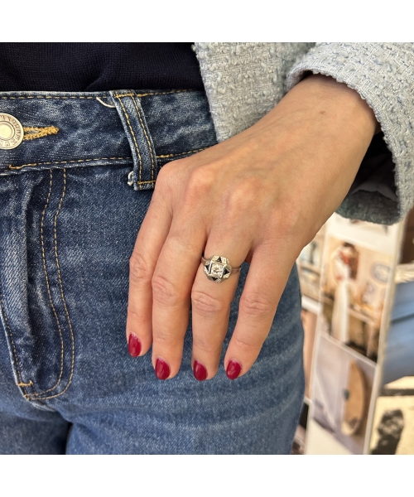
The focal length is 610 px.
Which is nearer to the camera, would you say: the spot at pixel (131, 390) or the silver ring at (218, 267)?
The silver ring at (218, 267).

What's the range from the camera to the spot at pixel (76, 63)? (Unit: cm)
31.5 cm.

I want to know how far the silver ring at (218, 267) is from the belt loop at (137, 138). (Unit: cm)
8.6 cm.

What distance separates the belt loop from the camera? (Unit: cm)
32.2 cm.

Compute the norm of the vector from the spot at pixel (285, 260) to the spot at pixel (76, 63). (Unit: cm)
14.8 cm.

what's the real distance the spot at pixel (201, 171) to the spot at pixel (131, 390)
(Unit: cm)
14.0 cm.

How far does the camera sit from the spot at pixel (201, 171)? (Unit: cm)
29.1 cm.

